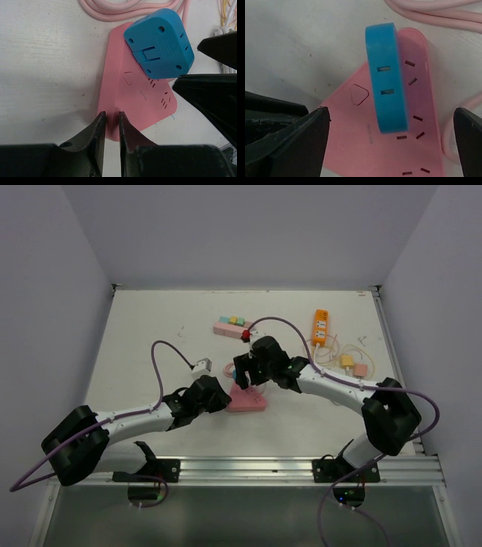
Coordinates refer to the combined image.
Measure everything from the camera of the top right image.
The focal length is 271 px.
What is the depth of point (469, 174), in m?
0.122
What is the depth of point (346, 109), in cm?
20.4
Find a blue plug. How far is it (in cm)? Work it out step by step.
Pixel: (387, 78)
Edges: (378, 25), (394, 131)
Apparent size = sqrt((394 - 378)^2 + (131 - 25)^2) = 107 px
True size: about 6.0 cm
Distance from the camera = focal length * true size / apparent size = 271 * 6.0 / 107 = 15.2 cm
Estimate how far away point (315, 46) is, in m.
0.249
